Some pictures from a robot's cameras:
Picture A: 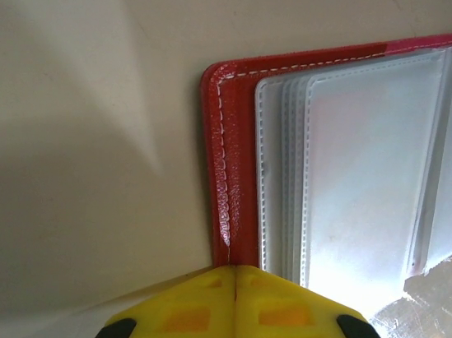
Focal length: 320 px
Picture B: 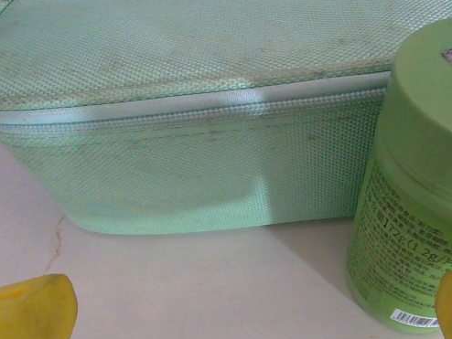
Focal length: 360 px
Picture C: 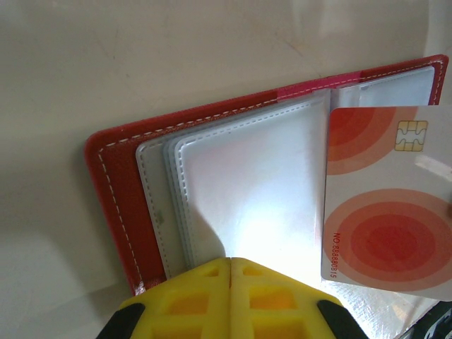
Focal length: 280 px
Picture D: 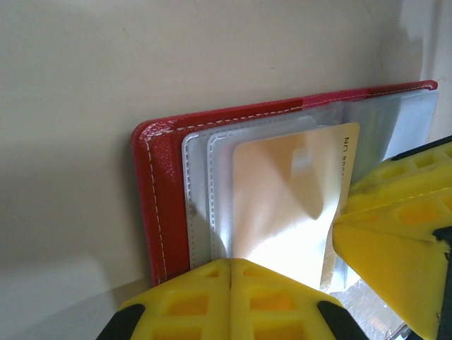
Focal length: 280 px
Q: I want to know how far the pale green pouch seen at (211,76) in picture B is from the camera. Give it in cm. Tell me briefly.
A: 11.0 cm or so.
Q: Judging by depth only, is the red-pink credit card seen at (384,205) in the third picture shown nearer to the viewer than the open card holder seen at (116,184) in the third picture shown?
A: nope
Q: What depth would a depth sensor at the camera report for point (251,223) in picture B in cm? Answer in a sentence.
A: It's roughly 16.8 cm from the lens.
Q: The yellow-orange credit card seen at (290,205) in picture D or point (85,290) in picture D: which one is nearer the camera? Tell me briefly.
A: point (85,290) in picture D
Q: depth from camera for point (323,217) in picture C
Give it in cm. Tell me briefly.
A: Roughly 11.7 cm from the viewpoint.
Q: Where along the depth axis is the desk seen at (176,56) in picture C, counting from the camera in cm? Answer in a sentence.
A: It's roughly 7.2 cm from the lens.
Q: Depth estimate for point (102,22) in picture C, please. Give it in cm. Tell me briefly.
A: 6.1 cm, roughly.
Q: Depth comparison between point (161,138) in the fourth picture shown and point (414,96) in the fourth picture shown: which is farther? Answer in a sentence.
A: The farther one is point (414,96) in the fourth picture shown.
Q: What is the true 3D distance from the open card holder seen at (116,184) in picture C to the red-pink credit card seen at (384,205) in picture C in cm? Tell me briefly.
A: 9.5 cm
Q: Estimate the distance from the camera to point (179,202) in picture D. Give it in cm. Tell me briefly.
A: Around 7.7 cm.
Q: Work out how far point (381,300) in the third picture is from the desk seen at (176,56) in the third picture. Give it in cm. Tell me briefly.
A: Approximately 22.7 cm.
